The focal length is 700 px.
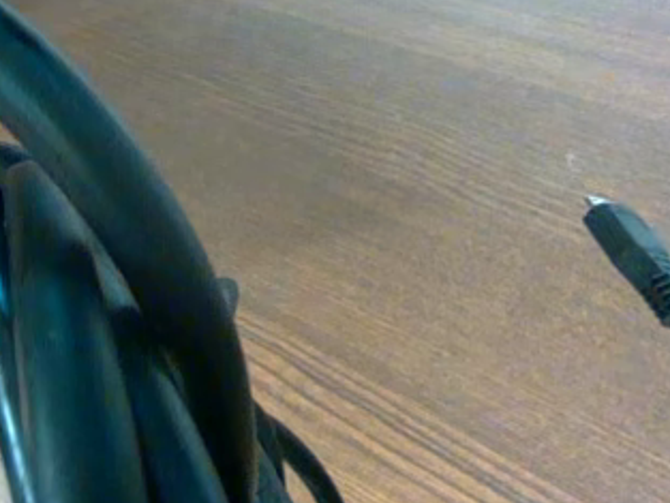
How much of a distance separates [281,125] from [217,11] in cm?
13.6

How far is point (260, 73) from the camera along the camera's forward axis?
0.525m

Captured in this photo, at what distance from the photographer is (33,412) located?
0.058 meters

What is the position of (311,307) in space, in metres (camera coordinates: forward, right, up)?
(0.432, -0.016, -0.034)

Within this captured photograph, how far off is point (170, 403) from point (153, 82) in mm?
503

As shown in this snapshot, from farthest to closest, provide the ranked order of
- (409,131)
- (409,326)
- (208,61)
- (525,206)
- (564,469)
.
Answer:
(208,61), (409,131), (525,206), (409,326), (564,469)

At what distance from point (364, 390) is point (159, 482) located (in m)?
0.352

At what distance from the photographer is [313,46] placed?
53.4 centimetres

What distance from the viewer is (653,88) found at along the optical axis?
49.0cm

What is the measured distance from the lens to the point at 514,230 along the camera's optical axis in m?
0.448

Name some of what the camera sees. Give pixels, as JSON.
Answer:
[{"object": "plug", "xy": [636, 249]}]

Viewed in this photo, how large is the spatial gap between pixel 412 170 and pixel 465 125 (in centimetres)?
5.0

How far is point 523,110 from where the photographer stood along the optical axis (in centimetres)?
49.0

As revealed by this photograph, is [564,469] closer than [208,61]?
Yes

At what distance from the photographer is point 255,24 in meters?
0.549

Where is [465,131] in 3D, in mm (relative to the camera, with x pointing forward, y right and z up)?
(485, 84, 80)

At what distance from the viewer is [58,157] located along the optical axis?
0.060 meters

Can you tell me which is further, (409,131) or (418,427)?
(409,131)
